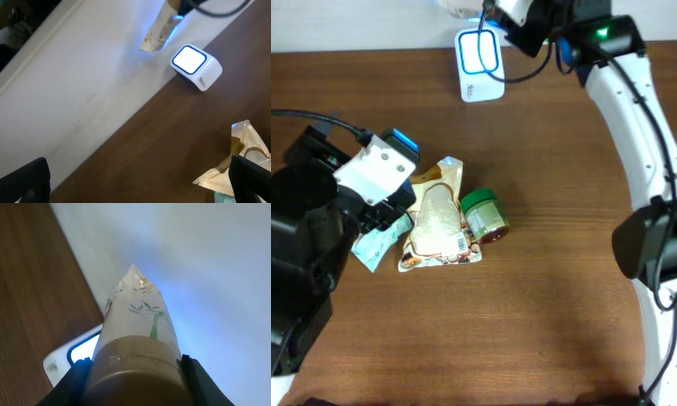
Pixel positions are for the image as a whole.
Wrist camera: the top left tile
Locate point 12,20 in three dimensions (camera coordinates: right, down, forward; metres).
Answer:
(-1.675, -1.109, 2.515)

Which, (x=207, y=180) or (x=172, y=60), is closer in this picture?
(x=207, y=180)

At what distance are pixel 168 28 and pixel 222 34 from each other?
305 millimetres

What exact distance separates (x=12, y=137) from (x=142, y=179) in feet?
1.340

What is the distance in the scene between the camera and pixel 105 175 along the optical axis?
23.92 inches

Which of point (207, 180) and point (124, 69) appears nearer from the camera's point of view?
point (207, 180)

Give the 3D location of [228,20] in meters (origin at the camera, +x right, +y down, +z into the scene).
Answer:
(0.308, -0.269, 0.591)

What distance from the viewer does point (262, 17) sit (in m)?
0.530

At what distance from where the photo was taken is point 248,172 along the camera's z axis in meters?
0.078

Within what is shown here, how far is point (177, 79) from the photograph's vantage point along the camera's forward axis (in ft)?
2.043

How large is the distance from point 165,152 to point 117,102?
22.7cm

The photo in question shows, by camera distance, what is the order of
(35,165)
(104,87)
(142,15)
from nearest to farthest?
(35,165) → (142,15) → (104,87)

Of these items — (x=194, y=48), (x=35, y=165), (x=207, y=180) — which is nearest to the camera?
(x=35, y=165)

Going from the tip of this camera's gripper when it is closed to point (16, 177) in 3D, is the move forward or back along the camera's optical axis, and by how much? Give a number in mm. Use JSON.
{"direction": "back", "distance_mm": 22}

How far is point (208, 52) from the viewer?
23.45 inches

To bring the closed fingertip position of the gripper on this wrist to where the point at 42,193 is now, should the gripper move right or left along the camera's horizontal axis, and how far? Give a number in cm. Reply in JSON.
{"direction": "left", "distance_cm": 4.7}

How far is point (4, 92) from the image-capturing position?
0.480m

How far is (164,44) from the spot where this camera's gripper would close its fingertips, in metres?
0.388

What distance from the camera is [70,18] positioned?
438 mm

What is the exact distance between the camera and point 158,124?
57.4 cm

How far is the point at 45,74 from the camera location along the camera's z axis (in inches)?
19.20

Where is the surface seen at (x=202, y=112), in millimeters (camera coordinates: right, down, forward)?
(184, 30, 499)

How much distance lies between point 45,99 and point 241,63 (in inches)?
22.16

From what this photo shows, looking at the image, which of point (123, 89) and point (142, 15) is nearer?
point (142, 15)

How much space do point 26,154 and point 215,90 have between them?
628mm

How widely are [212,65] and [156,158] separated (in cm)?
30.2

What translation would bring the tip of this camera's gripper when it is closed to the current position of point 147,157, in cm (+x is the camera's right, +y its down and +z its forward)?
(3.4, 13.1, 44.3)
